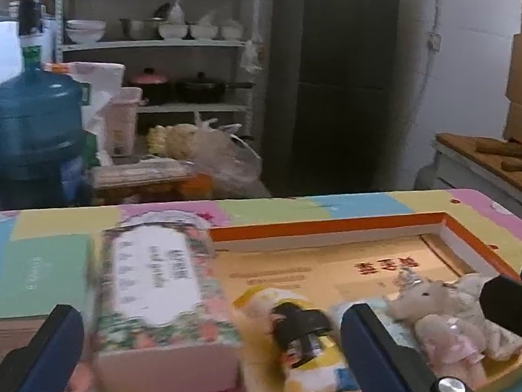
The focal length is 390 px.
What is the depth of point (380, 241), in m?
0.403
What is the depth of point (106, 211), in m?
0.452
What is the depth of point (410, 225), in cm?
40.7
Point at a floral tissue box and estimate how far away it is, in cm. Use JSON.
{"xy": [168, 340], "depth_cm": 20.4}
